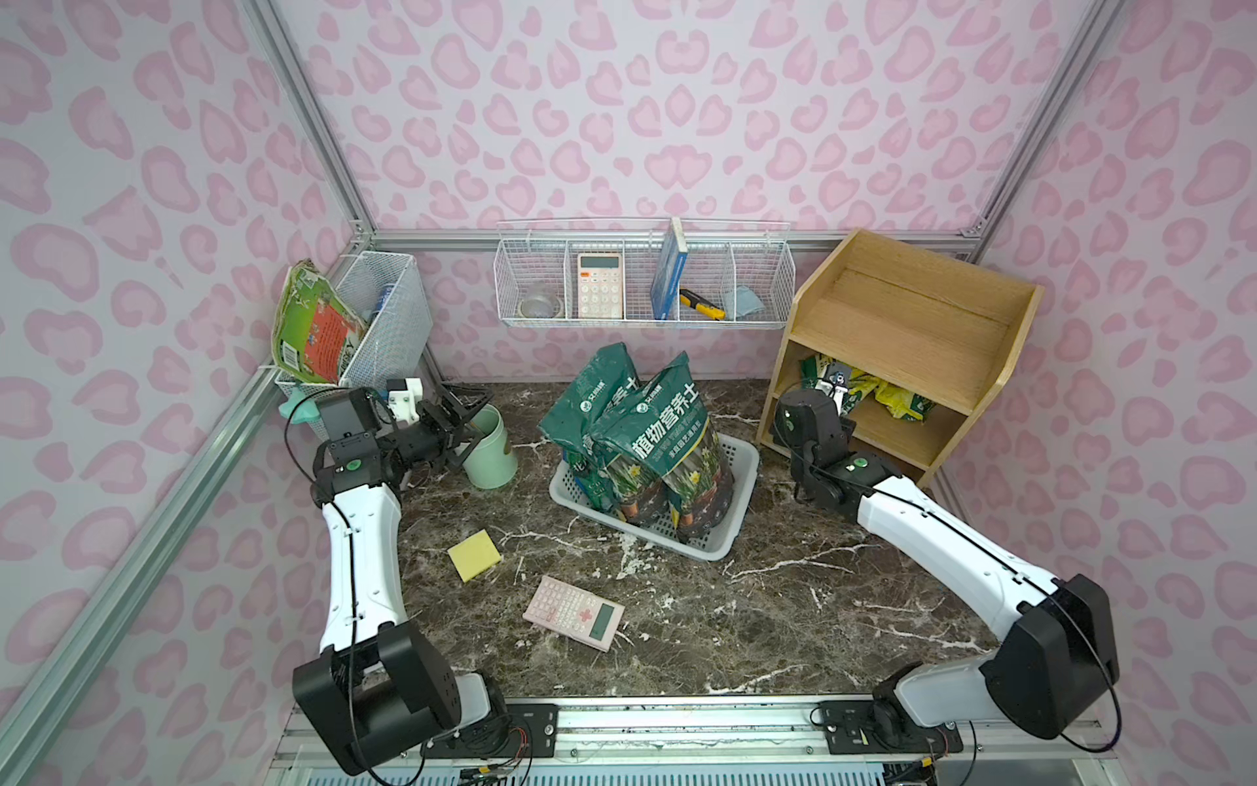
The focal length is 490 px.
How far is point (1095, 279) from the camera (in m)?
0.75
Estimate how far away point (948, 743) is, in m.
0.73
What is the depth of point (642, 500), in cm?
88.4
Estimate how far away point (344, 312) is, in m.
0.82
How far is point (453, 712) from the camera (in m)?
0.45
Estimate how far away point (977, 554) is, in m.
0.47
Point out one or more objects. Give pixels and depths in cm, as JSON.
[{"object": "green red snack bag", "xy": [313, 332], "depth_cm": 74.3}, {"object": "pink calculator in basket", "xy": [600, 293], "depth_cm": 96.5}, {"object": "blue book", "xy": [669, 264], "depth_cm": 89.0}, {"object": "white mesh side basket", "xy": [396, 303], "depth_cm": 89.0}, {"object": "white plastic basket", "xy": [742, 455], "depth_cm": 98.3}, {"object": "yellow utility knife", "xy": [708, 307], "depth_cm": 98.2}]
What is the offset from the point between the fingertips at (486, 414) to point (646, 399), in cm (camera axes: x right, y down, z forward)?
25.1, -2.5, 7.4
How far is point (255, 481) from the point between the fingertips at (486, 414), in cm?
33.8
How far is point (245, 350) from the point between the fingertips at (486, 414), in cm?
33.8
